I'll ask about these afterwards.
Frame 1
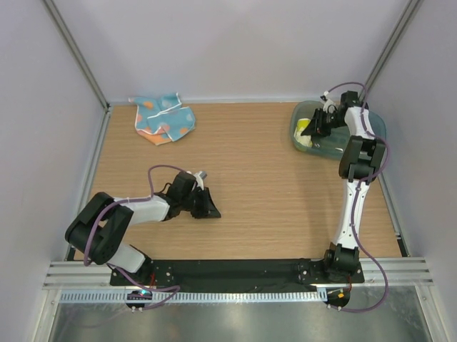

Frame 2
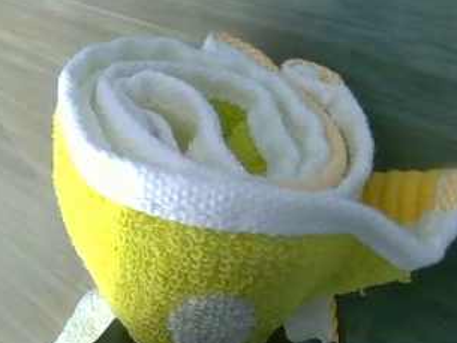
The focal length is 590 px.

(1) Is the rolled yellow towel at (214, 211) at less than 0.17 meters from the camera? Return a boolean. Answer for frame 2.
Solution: True
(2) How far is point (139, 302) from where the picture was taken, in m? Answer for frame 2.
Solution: 0.094 meters
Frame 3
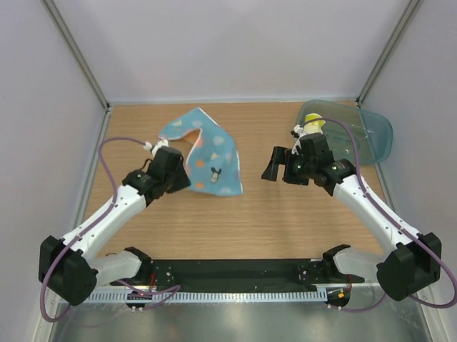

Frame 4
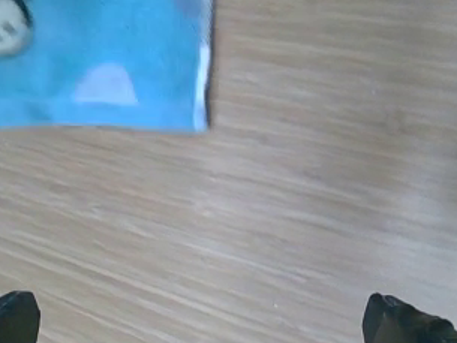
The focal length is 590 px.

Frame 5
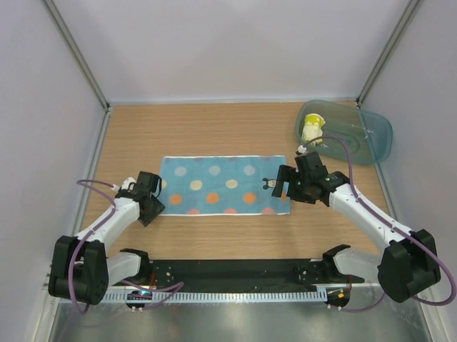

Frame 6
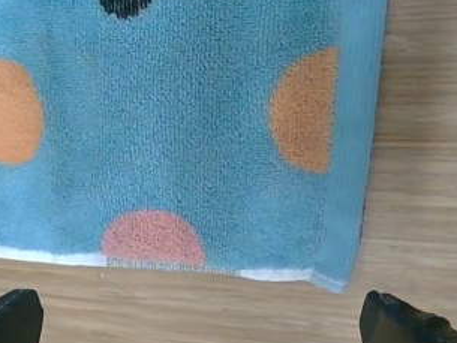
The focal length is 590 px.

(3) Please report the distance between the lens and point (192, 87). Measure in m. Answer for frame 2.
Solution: 0.103 meters
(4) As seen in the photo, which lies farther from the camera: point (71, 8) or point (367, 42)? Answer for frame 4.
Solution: Point (71, 8)
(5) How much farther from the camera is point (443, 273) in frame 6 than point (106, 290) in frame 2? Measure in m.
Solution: 0.111 meters
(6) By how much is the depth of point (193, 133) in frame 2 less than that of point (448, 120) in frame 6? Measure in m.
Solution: 0.095 meters
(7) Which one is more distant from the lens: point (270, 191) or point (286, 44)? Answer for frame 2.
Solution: Point (286, 44)
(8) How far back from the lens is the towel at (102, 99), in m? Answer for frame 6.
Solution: 0.229 meters
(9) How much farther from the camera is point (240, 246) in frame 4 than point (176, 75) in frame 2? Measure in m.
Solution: 0.207 meters
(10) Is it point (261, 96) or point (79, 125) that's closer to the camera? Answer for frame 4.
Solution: Point (261, 96)
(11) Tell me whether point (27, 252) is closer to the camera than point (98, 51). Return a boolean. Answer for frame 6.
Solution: False
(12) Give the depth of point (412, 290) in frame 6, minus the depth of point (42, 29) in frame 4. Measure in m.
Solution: -0.146 meters
